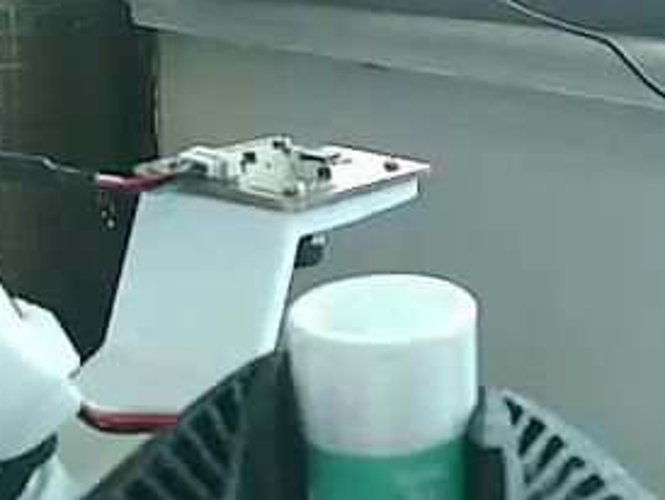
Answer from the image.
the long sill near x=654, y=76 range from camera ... 47.3 cm.
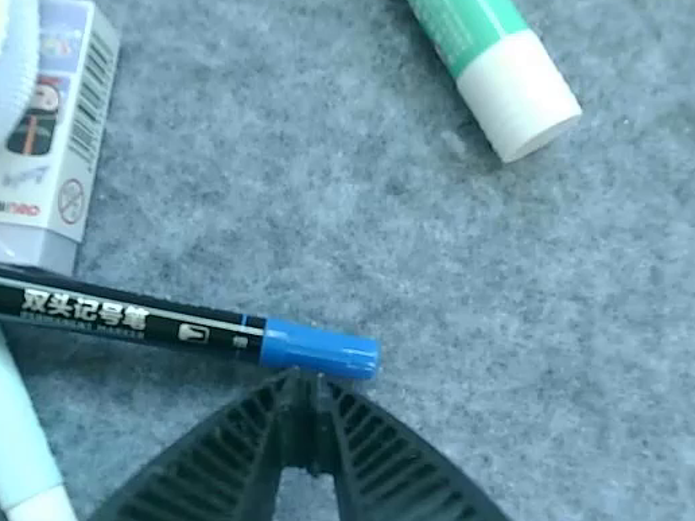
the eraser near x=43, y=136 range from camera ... 12.8 cm.
